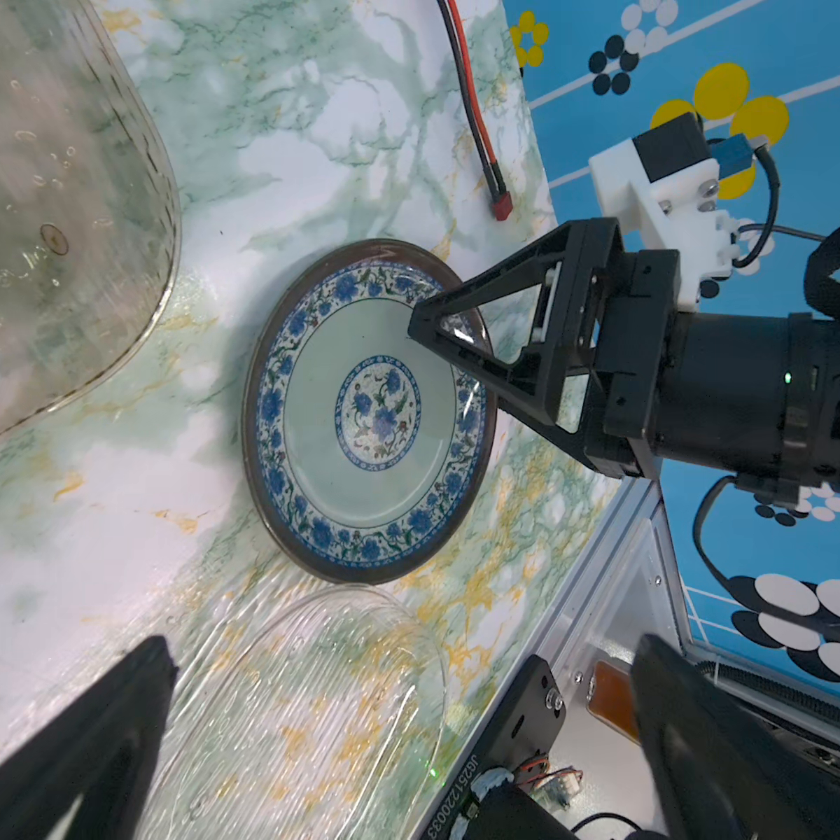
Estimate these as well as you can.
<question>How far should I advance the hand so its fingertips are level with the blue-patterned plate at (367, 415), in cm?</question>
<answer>14.1 cm</answer>
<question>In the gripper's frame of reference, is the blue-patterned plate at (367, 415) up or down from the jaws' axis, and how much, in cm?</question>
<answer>2.7 cm down</answer>
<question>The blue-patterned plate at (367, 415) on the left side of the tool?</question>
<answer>Yes</answer>
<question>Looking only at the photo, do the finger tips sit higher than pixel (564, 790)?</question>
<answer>Yes</answer>
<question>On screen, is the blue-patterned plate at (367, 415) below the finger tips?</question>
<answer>No</answer>
